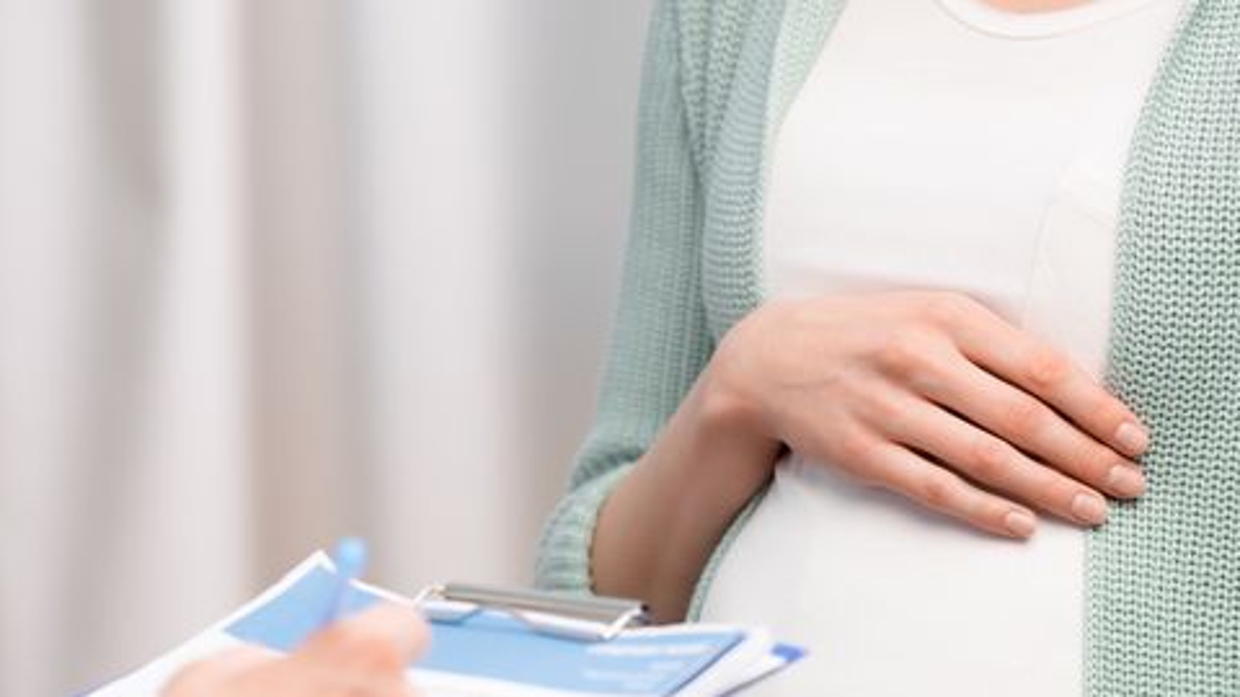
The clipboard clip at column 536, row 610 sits 1.38 meters from the camera.
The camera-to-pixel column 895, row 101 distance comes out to 1.53 meters.
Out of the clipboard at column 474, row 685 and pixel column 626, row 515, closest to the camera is the clipboard at column 474, row 685.
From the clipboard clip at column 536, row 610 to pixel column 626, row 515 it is 0.24 meters.
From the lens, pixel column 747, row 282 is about 1.56 meters away.
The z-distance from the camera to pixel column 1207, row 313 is 1.44 meters.
